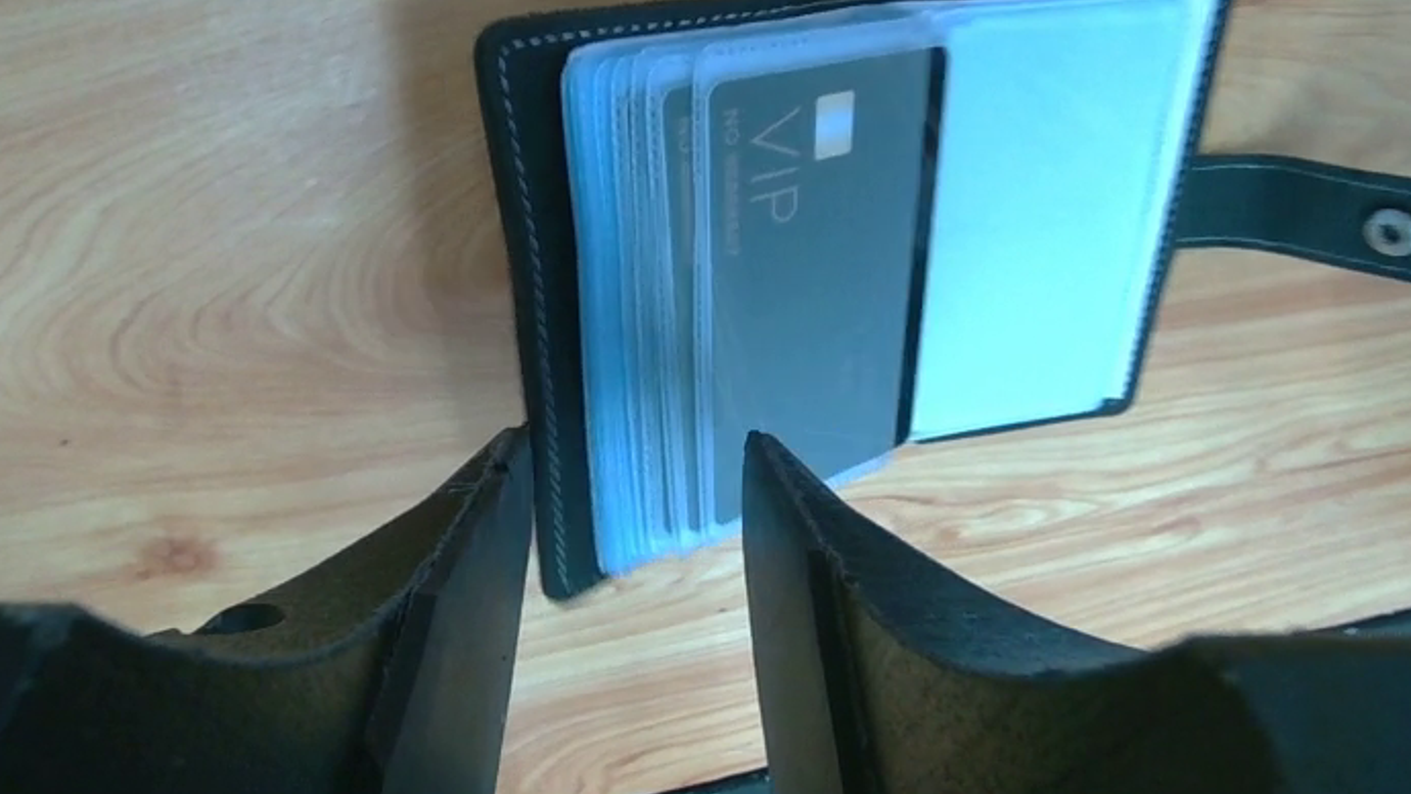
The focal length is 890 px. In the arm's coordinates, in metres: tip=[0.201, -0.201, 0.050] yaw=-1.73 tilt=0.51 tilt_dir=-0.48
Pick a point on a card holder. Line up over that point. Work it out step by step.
Card holder: at (1250, 201)
Where the gripper would land: (628, 425)
Error right in the image ~ 0.145 m
Error up in the image ~ 0.028 m
Image right, in the arm's axes = (cos(yaw), sin(yaw)) = (cos(-1.73), sin(-1.73)) = (-0.159, -0.987)
Image up, in the arm's axes = (-sin(yaw), cos(yaw)) = (0.987, -0.159)
Move = error right * image right + error up * image up = 0.145 * (-0.159, -0.987) + 0.028 * (0.987, -0.159) = (0.005, -0.148) m
New position = tip + move = (0.201, -0.201) + (0.005, -0.148) = (0.206, -0.349) m
Length of the move = sqrt(0.005**2 + (-0.148)**2) = 0.148 m
Lined up already (within 0.02 m)? 0.148 >= 0.02, so no
